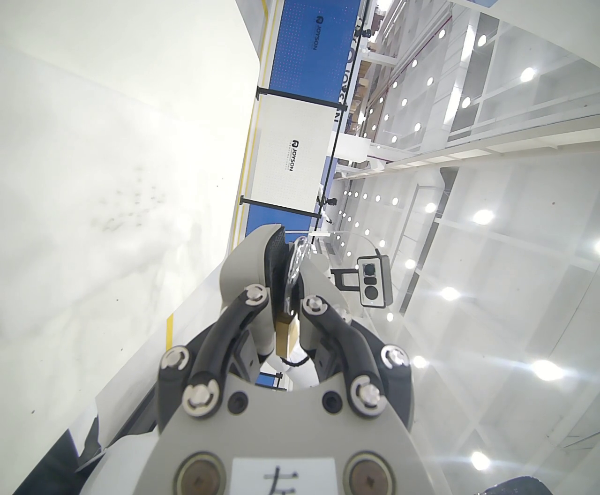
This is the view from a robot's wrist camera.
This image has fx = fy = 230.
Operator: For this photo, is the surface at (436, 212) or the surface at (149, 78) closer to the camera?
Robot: The surface at (149, 78)
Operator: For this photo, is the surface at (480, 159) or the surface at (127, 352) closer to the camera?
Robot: The surface at (127, 352)
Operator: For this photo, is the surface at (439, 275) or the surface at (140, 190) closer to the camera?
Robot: The surface at (140, 190)
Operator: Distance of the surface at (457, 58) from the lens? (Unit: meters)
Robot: 7.78 meters
